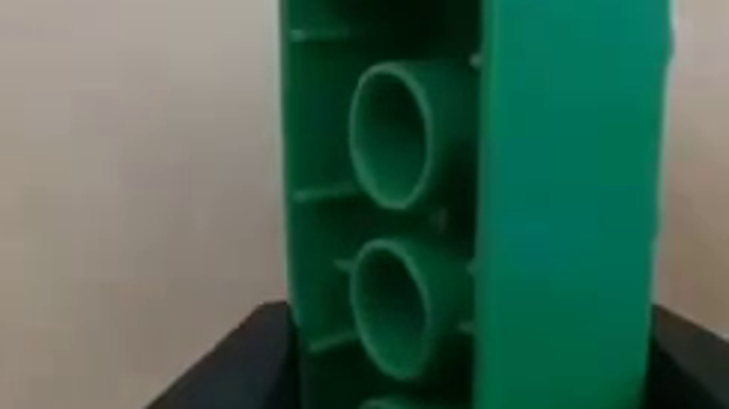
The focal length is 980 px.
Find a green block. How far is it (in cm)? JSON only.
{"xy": [485, 300], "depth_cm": 7.7}
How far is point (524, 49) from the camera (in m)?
0.075
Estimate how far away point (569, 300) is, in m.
0.080
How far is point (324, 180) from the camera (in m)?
0.094
